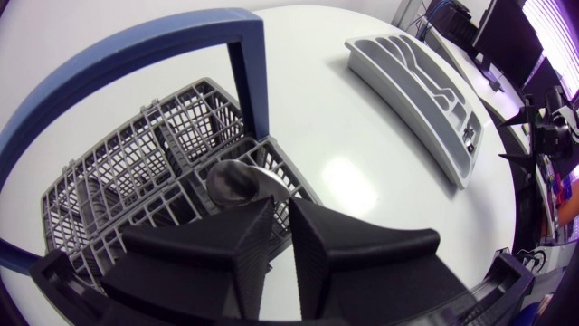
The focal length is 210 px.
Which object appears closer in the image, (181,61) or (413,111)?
(413,111)

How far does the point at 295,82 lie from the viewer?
346 millimetres

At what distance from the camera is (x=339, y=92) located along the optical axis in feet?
1.139

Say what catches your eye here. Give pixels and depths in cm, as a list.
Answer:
- metal spoon [237,185]: 9.7 cm
- tray [407,82]: 34.9 cm
- blue handle [137,54]: 4.4 cm

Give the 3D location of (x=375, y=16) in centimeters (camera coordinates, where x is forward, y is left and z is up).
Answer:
(86.2, -51.5, 71.1)

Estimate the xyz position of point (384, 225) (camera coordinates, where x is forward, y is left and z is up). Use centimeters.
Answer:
(23.7, -14.0, -10.4)

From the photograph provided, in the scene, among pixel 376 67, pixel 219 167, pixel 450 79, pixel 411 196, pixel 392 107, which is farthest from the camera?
pixel 450 79

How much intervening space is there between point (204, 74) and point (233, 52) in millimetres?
296

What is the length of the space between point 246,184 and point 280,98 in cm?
24.5

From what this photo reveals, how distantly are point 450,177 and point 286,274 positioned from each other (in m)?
0.327

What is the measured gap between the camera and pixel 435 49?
2.616 feet

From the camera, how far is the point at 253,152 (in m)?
0.135

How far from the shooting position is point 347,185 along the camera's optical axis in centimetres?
26.1

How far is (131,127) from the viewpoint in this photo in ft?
0.436

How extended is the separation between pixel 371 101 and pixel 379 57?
0.124 m

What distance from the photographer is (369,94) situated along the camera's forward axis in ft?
1.174

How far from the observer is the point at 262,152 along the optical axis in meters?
0.142

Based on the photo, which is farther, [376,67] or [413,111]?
[376,67]
